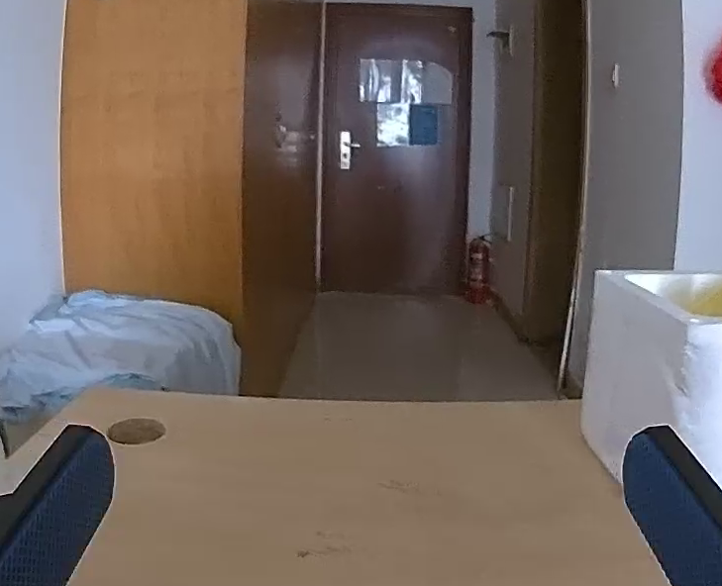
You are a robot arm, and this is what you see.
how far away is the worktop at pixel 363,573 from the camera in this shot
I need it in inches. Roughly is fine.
Around 14 inches.
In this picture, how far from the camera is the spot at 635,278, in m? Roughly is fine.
Close to 0.50 metres.
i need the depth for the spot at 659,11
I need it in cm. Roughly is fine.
It's 158 centimetres away.
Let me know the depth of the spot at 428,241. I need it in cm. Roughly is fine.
Close to 417 centimetres.
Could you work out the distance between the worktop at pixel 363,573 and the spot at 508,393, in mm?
Around 2276 millimetres.
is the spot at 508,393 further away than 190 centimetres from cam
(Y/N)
Y
